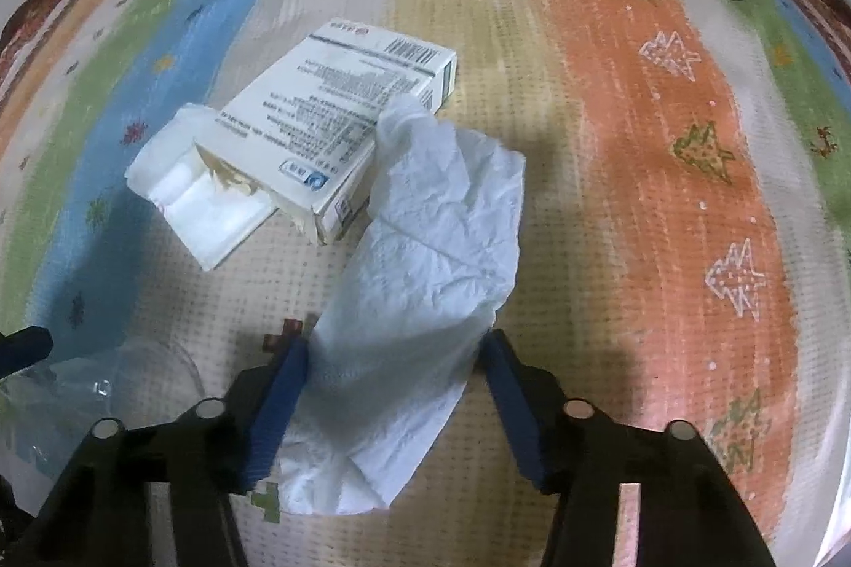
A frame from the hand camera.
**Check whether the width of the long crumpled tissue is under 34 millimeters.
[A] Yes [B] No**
[B]

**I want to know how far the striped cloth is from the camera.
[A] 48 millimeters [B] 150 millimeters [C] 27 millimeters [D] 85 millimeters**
[B]

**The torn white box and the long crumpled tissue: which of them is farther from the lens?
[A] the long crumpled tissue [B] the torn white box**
[B]

